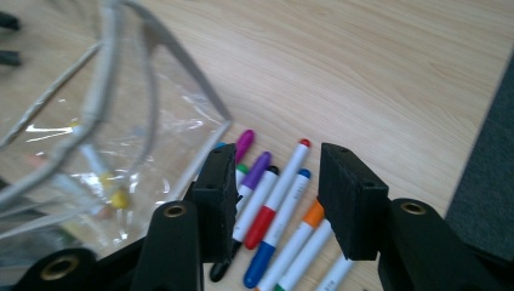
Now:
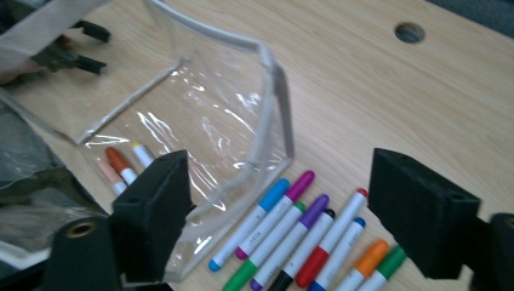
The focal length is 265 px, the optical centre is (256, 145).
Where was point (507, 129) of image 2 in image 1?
[450, 53]
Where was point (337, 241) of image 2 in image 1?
[283, 197]
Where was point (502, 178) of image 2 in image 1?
[447, 105]
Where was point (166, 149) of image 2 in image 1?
hidden
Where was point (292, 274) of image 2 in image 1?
[240, 238]
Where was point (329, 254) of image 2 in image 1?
[275, 211]
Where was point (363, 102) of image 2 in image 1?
[300, 49]
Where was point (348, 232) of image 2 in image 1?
[293, 185]
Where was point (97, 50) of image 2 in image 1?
[9, 40]
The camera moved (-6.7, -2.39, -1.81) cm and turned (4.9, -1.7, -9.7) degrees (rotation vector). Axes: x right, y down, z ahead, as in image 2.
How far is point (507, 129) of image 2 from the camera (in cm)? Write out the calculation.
In image 1: (450, 53)
Lens distortion: small
Without the rotation = (450, 53) rotated by (-4.9, 1.7, 9.7) degrees = (469, 110)
Parallax in x = 469 − 507 = -38 px
Pixels from centre = 469 − 256 = 213 px
Depth = (focal length × move right − pixels from centre × move ahead) / parallax = (265 × (-6.7) − 213 × (-1.81)) / (-38) = (-1775.5 − (-385.53)) / (-38) = -1389.97 / (-38) = 36.6 cm
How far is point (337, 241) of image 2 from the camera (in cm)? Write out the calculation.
In image 1: (283, 197)
Lens distortion: small
Without the rotation = (283, 197) rotated by (-4.9, 1.7, 9.7) degrees = (280, 226)
Parallax in x = 280 − 337 = -57 px
Pixels from centre = 280 − 256 = 24 px
Depth = (focal length × move right − pixels from centre × move ahead) / parallax = (265 × (-6.7) − 24 × (-1.81)) / (-57) = (-1775.5 − (-43.44)) / (-57) = -1732.06 / (-57) = 30.4 cm
